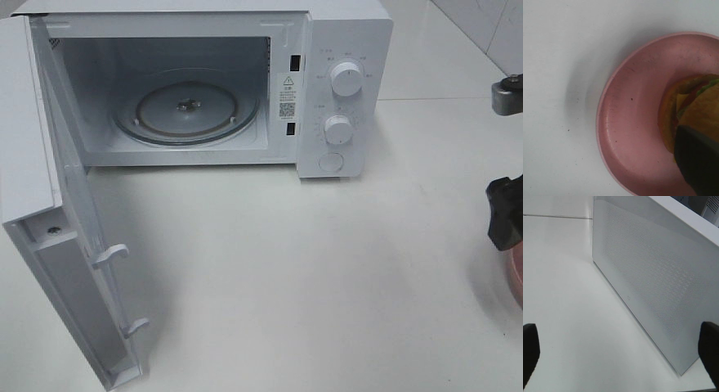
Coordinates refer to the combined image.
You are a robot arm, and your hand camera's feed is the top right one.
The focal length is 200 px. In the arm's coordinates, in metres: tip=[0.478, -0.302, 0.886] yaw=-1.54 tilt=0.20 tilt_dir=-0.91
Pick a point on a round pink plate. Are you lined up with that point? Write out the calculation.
Round pink plate: pixel (632, 135)
Going straight down, the gripper lands at: (571, 90)
Offset right in the image ≈ 0.075 m
Offset up in the image ≈ -0.057 m
Image right, in the arm's axes = (cos(yaw), sin(yaw)) = (cos(-1.54), sin(-1.54)) = (0.031, -1.000)
Image up, in the arm's axes = (-sin(yaw), cos(yaw)) = (1.000, 0.031)
Move = offset right × image right + offset up × image up = 0.075 × (0.031, -1.000) + (-0.057) × (1.000, 0.031) = (-0.055, -0.077) m
New position = tip + move = (0.478, -0.302) + (-0.055, -0.077) = (0.423, -0.379) m
Length of the move = √((-0.055)² + (-0.077)²) = 0.095 m
Lined up (within 0.02 m)? 0.095 ≥ 0.02, so no
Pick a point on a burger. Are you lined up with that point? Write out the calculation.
Burger: pixel (701, 110)
Going straight down, the gripper lands at: (571, 90)
Offset right in the image ≈ 0.112 m
Offset up in the image ≈ -0.002 m
Image right, in the arm's axes = (cos(yaw), sin(yaw)) = (cos(-1.54), sin(-1.54)) = (0.031, -1.000)
Image up, in the arm's axes = (-sin(yaw), cos(yaw)) = (1.000, 0.031)
Move = offset right × image right + offset up × image up = 0.112 × (0.031, -1.000) + (-0.002) × (1.000, 0.031) = (0.001, -0.112) m
New position = tip + move = (0.478, -0.302) + (0.001, -0.112) = (0.479, -0.414) m
Length of the move = √(0.001² + (-0.112)²) = 0.112 m
Lined up (within 0.02 m)? 0.112 ≥ 0.02, so no
